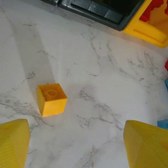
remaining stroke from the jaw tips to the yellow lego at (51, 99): 98mm
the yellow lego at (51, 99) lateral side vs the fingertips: Left
